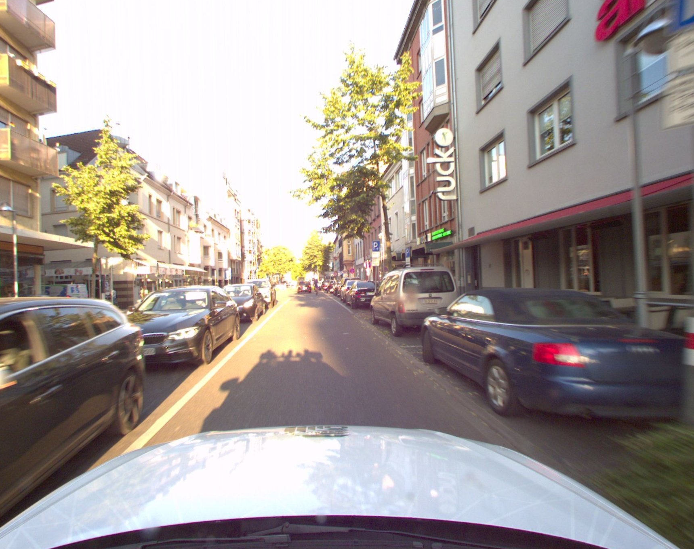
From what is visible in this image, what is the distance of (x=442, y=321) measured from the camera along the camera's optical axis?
639 cm

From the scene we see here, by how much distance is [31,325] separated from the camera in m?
2.73

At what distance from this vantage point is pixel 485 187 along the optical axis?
15579 mm

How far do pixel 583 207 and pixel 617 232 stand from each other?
105 cm

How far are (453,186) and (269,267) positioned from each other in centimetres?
5534

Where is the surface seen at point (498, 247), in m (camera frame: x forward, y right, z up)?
(14.45, 5.30, 0.95)

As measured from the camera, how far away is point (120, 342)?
3702mm

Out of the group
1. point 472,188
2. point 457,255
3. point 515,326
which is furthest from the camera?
point 457,255

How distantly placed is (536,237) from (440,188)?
8940 millimetres

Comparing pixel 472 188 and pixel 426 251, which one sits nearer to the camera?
pixel 472 188

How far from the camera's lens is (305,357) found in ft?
25.0

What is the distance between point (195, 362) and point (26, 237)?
13.3m

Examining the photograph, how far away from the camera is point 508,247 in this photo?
45.6 ft

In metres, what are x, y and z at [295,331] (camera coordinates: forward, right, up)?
(11.52, -1.56, -1.68)

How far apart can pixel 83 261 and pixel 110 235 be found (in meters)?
14.7

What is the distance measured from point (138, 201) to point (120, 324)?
30.0m

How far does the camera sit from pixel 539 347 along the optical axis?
4.06 metres

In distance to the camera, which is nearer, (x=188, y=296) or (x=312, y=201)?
(x=188, y=296)

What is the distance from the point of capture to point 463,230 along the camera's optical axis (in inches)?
690

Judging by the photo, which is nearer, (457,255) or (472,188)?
(472,188)

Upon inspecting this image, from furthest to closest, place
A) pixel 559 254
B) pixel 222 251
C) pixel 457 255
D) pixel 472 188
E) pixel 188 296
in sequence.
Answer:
1. pixel 222 251
2. pixel 457 255
3. pixel 472 188
4. pixel 559 254
5. pixel 188 296

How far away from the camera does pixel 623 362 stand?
371 cm

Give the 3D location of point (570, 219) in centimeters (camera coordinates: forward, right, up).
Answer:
(752, 401, 98)
